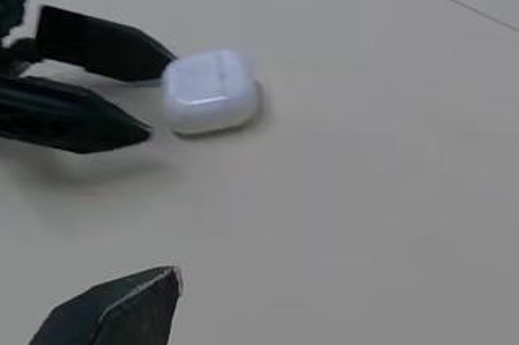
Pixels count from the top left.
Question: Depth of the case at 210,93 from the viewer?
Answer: Maybe 279 mm.

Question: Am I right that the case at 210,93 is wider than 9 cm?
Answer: No.

